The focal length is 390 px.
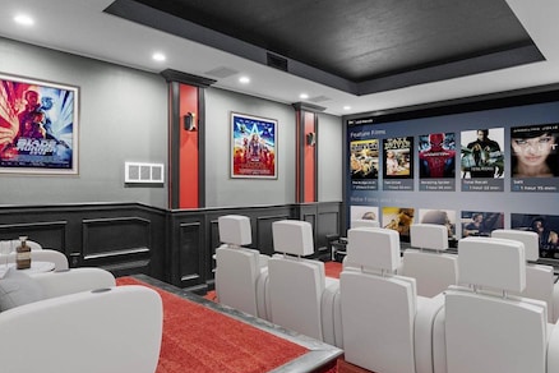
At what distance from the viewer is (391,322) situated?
280 cm

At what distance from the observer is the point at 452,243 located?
21.7 feet

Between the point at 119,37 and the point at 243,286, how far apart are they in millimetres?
2937

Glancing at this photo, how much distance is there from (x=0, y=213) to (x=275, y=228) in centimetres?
285

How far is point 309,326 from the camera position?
3.45 m

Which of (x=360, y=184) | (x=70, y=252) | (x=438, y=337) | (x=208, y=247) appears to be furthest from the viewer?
(x=360, y=184)

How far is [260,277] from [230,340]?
154 cm

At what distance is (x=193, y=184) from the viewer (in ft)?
18.7

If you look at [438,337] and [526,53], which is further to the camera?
[526,53]

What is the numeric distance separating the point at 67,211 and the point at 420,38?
469 centimetres

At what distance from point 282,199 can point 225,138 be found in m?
1.66

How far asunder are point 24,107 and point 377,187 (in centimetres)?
593

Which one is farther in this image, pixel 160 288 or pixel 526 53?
pixel 526 53

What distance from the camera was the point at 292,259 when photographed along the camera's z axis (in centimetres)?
359

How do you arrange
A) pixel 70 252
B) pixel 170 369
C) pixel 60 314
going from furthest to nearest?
1. pixel 70 252
2. pixel 170 369
3. pixel 60 314

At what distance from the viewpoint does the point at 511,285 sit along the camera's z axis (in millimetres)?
2187

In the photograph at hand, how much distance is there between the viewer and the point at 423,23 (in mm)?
4263

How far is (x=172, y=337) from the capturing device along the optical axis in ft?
8.33

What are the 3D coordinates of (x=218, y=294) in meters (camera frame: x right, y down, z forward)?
(-0.69, 1.25, 4.52)

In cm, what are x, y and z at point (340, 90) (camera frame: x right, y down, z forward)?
(101, -158, 629)

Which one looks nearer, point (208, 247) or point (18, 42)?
point (18, 42)

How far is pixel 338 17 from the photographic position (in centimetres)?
410

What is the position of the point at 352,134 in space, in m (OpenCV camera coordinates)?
(1.61, -1.12, 8.31)
